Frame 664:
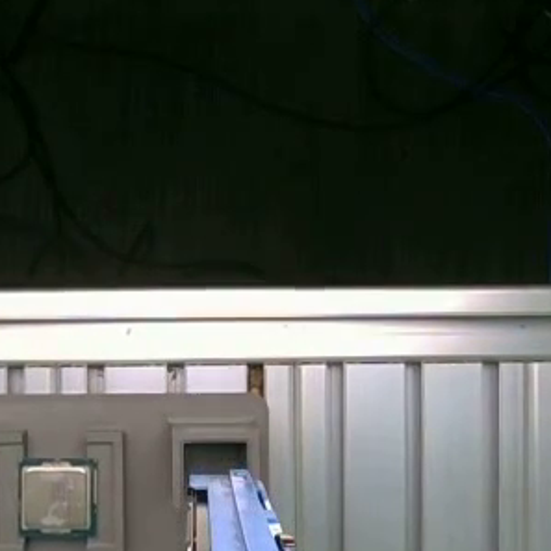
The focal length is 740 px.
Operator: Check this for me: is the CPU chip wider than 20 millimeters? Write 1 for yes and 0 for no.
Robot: 1
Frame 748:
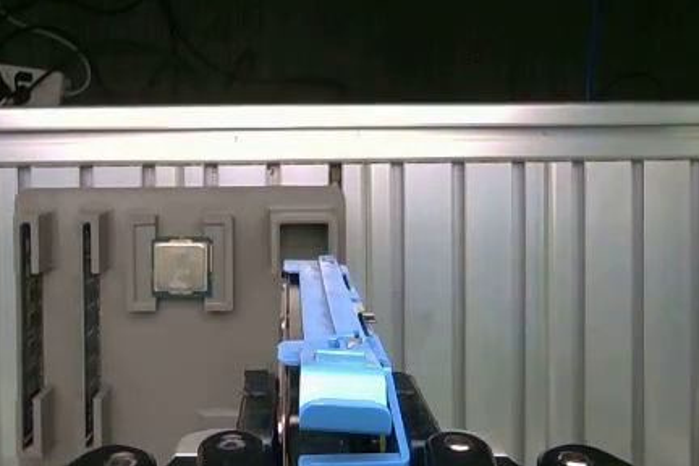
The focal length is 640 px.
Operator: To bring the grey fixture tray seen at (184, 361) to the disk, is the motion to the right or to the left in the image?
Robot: right
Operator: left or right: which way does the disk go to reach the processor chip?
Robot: left
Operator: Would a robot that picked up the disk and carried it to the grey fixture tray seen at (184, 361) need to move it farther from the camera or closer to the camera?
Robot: farther
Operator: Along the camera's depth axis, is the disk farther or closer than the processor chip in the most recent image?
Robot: closer
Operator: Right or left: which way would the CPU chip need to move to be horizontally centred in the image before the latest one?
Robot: right
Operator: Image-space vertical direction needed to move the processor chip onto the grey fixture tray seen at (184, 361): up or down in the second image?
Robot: down
